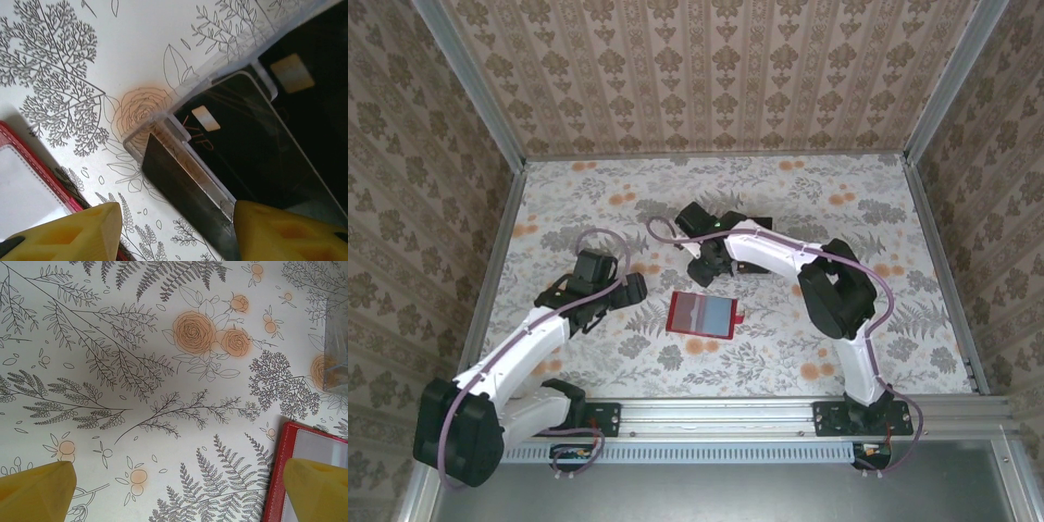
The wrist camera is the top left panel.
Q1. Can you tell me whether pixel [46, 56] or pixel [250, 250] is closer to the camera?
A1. pixel [250, 250]

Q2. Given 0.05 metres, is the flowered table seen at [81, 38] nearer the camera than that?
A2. no

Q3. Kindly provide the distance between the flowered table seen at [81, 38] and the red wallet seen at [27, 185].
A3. 0.086 metres

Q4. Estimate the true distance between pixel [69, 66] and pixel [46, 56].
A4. 0.012 metres

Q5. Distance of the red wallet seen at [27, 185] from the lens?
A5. 0.116 metres

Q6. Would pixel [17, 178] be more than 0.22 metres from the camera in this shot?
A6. no

